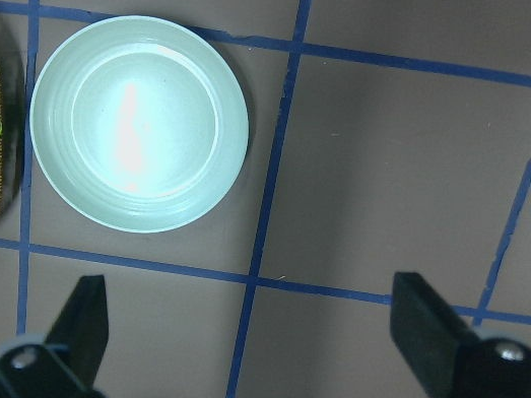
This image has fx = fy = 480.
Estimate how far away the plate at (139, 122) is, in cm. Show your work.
True span: about 19.6 cm
Opposite edges: (60, 45), (217, 202)
Span in the image = sqrt((217 - 60)^2 + (202 - 45)^2) = 222 px
Depth = focal length * true span / span in the image = 480 * 19.6 / 222 = 42.4 cm
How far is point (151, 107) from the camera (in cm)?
44.1
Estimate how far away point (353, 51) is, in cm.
42.5
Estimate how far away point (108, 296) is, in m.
0.505
